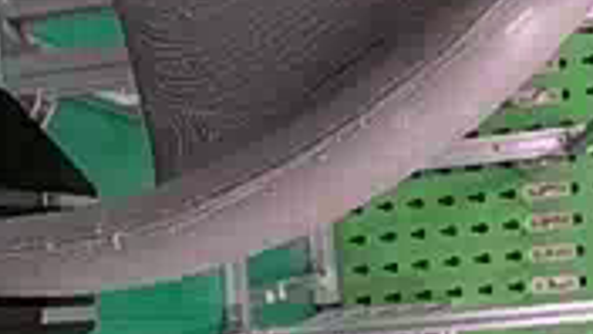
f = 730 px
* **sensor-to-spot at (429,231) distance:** 45.9 inches
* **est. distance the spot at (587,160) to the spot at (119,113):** 31.3 inches
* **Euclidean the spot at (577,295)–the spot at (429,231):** 10.2 inches
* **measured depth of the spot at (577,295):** 43.3 inches
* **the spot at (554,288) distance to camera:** 43.7 inches
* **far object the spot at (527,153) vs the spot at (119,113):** the spot at (527,153)
